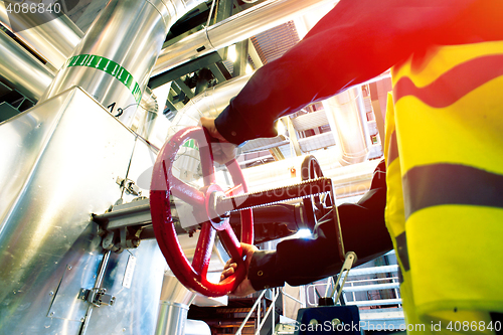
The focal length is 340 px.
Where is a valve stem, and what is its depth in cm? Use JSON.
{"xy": [273, 195], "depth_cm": 92.6}
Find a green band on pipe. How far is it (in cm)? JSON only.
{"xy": [108, 69], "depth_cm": 156.5}
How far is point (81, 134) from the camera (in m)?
1.23
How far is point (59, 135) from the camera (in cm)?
116.1
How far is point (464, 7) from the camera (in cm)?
66.8
